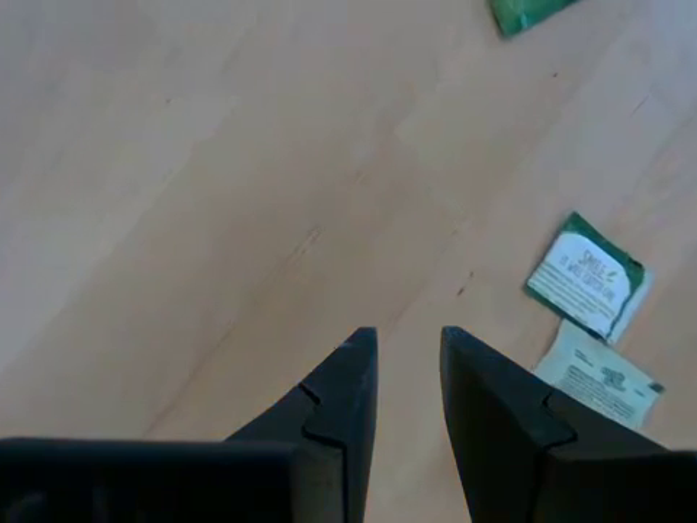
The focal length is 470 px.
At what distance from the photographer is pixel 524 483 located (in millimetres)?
61

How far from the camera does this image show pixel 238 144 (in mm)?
162

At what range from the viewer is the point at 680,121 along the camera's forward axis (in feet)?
0.677

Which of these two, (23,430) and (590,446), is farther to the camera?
(23,430)

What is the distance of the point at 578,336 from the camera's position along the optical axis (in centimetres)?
19.8

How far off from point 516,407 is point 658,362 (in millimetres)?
187

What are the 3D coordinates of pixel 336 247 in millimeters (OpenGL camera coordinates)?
(-4, 5, -172)

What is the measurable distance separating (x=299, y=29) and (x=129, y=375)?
0.132m

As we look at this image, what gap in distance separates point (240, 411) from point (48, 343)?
6.6 cm

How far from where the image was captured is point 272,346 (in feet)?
0.553

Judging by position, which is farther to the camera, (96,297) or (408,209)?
(408,209)

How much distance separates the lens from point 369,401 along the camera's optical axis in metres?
0.083

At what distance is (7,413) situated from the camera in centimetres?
14.9

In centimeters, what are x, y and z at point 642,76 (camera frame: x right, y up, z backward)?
(12.7, 8.0, -20.1)

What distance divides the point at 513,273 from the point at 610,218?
0.052 meters

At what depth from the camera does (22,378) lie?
0.150 metres

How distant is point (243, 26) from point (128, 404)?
0.134 meters

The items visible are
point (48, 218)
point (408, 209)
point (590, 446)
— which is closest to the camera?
point (590, 446)

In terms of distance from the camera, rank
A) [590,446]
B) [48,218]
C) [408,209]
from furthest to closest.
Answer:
[408,209] → [48,218] → [590,446]

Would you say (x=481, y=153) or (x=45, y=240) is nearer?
(x=45, y=240)

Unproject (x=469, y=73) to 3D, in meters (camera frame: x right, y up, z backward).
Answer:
(0.047, 0.073, -0.181)

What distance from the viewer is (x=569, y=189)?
195 millimetres

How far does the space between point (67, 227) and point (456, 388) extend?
0.132 m
